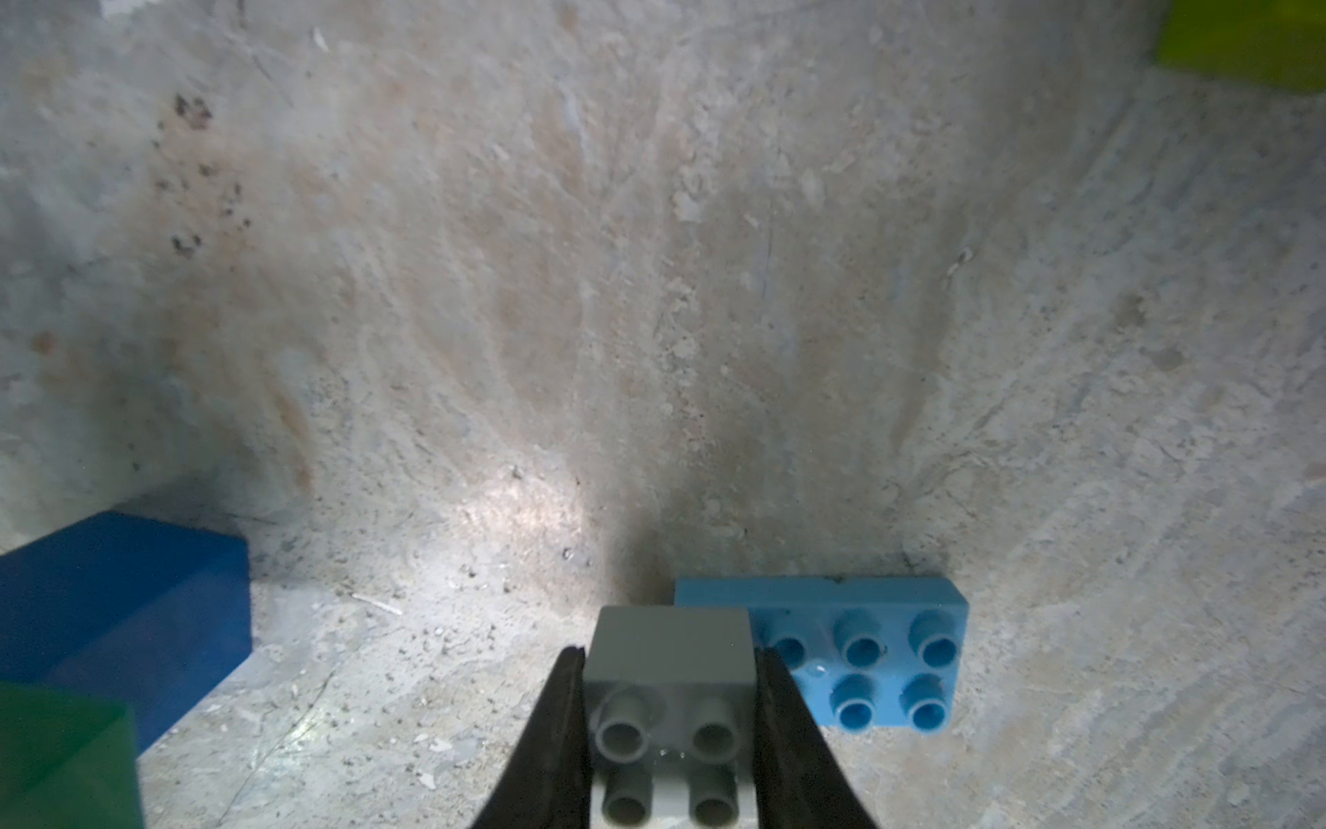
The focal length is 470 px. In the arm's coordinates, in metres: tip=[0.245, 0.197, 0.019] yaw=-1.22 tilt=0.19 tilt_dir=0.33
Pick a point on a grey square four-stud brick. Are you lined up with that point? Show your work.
Grey square four-stud brick: pixel (670, 689)
Going straight down, the gripper lands at: (678, 674)
Offset right in the image ≈ -0.001 m
Offset up in the image ≈ 0.008 m, after correcting for the viewing angle (in raw pixels, the point is below the landing spot)
Image right, in the arm's axes = (cos(yaw), sin(yaw)) = (cos(-1.22), sin(-1.22)) = (0.344, -0.939)
Image up, in the arm's axes = (-sin(yaw), cos(yaw)) = (0.939, 0.344)
Move = offset right × image right + offset up × image up = -0.001 × (0.344, -0.939) + 0.008 × (0.939, 0.344) = (0.007, 0.004) m
New position = tip + move = (0.245, 0.197) + (0.007, 0.004) = (0.252, 0.201) m
Distance to move = √(0.007² + 0.004²) = 0.008 m
Lined up (within 0.02 m)? 0.008 < 0.02, so yes
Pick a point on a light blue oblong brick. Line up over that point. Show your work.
Light blue oblong brick: pixel (854, 660)
Going straight down, the gripper lands at: (678, 674)
Offset right in the image ≈ 0.039 m
Offset up in the image ≈ -0.002 m
Image right, in the arm's axes = (cos(yaw), sin(yaw)) = (cos(-1.22), sin(-1.22)) = (0.344, -0.939)
Image up, in the arm's axes = (-sin(yaw), cos(yaw)) = (0.939, 0.344)
Move = offset right × image right + offset up × image up = 0.039 × (0.344, -0.939) + (-0.002) × (0.939, 0.344) = (0.012, -0.037) m
New position = tip + move = (0.245, 0.197) + (0.012, -0.037) = (0.257, 0.160) m
Distance to move = √(0.012² + (-0.037)²) = 0.039 m
Lined up to begin with (within 0.02 m)? 0.039 ≥ 0.02, so no
